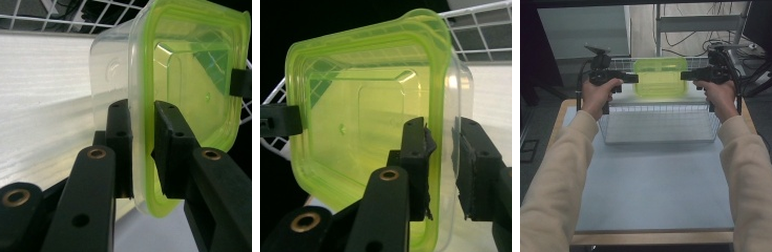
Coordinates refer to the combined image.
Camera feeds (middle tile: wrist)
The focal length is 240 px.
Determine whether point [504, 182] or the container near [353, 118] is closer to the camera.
point [504, 182]
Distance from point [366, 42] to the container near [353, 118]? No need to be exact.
roughly 7 cm
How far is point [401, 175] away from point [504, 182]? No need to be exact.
roughly 3 cm
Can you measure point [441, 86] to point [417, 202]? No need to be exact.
roughly 4 cm
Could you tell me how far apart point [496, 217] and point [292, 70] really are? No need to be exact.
roughly 18 cm
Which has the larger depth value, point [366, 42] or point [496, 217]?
point [366, 42]
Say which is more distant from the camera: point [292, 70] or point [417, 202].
point [292, 70]
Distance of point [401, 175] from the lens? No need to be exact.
roughly 7 cm
